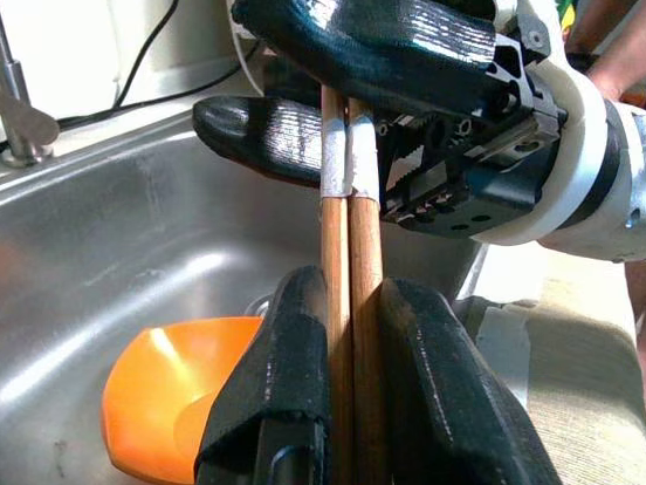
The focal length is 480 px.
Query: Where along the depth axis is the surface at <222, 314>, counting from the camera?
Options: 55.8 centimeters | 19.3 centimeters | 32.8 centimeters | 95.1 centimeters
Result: 55.8 centimeters
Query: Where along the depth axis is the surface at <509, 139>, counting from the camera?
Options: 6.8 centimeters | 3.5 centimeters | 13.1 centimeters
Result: 13.1 centimeters
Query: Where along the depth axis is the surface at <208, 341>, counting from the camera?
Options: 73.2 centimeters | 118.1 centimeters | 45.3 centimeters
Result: 45.3 centimeters
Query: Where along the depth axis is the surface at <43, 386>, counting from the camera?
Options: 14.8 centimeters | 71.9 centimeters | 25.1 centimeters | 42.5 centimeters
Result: 42.5 centimeters
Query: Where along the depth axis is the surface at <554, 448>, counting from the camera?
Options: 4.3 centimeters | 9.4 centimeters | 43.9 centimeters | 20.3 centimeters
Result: 20.3 centimeters
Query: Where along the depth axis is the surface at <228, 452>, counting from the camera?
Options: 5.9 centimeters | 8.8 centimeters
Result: 5.9 centimeters
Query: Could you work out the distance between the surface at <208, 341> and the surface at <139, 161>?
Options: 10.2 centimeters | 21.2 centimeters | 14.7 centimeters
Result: 21.2 centimeters
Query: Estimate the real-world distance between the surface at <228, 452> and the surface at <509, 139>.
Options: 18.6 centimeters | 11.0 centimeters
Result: 11.0 centimeters
